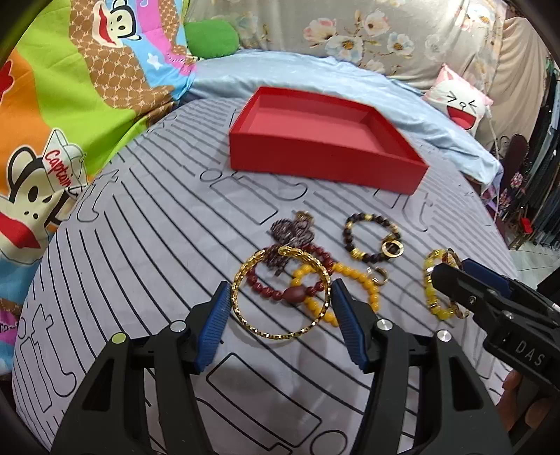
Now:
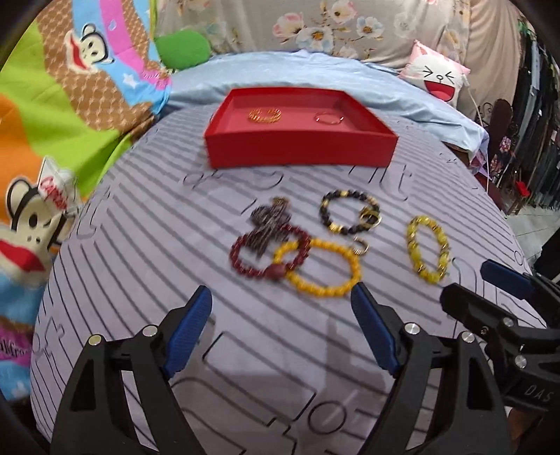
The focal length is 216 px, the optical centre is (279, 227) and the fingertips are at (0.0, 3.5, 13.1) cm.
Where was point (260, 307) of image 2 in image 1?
[273, 331]
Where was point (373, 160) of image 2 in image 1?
[400, 187]
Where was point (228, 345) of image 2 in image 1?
[236, 367]
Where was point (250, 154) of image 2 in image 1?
[274, 160]
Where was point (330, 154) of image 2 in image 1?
[357, 173]
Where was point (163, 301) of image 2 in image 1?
[166, 309]
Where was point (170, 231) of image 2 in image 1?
[180, 231]
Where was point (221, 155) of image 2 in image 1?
[244, 156]
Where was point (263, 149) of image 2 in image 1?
[290, 157]
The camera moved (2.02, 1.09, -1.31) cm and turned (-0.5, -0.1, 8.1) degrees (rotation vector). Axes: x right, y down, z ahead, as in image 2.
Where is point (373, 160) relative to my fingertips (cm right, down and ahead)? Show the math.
In image 1: (400, 187)
Lens distortion: too large to triangulate
Depth ≈ 25.5 cm
Right of the camera ≈ 12.4 cm
Down from the camera ≈ -8.8 cm
From the fingertips = (right, down, depth) - fingertips = (12.4, -8.8, 25.5) - (0.0, 3.5, 13.1) = (12.4, -12.3, 12.4) cm
Is that point where the fingertips would close? no
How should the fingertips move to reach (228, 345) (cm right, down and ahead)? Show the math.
In image 1: (236, 367)
Lens distortion: too large to triangulate
Depth ≈ 12.9 cm
Right of the camera ≈ -3.5 cm
Down from the camera ≈ 8.1 cm
From the fingertips = (right, down, depth) - fingertips = (-3.5, 8.1, 12.9) - (0.0, 3.5, 13.1) = (-3.5, 4.6, -0.2) cm
Is that point where the fingertips would close? no
